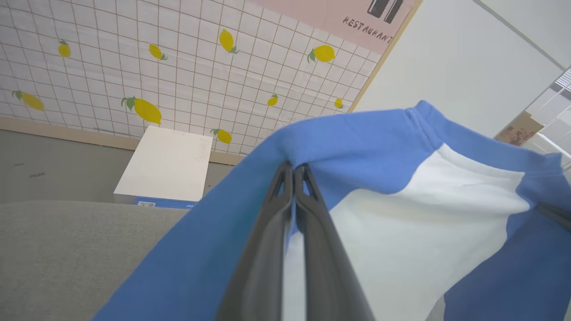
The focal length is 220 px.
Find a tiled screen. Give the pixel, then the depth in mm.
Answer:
(133, 58), 586 mm

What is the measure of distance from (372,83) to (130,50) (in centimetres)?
85.0

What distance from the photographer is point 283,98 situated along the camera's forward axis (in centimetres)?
73.0

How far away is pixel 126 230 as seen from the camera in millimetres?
312

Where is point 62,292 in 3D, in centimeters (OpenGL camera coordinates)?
(-25.4, -16.3, -23.6)

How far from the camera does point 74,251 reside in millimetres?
270

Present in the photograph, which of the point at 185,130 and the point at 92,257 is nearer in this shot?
the point at 92,257

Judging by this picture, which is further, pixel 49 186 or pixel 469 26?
pixel 469 26

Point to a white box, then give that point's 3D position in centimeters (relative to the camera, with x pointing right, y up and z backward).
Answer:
(165,163), at (-35.4, -3.5, -65.7)

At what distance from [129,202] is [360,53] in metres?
0.766

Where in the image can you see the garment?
(415, 232)

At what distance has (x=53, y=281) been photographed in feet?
0.788

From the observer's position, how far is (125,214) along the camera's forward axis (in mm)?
334

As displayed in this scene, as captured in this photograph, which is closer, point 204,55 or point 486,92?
point 204,55

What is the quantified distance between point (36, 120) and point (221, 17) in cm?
68.6

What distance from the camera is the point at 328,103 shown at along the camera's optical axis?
75.9 cm

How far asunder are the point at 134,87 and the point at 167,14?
24.1cm

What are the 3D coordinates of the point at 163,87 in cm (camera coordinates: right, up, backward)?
(-35.7, 19.2, -65.3)

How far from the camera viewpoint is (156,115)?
2.348 feet

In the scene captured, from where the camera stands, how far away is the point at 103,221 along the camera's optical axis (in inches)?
12.29
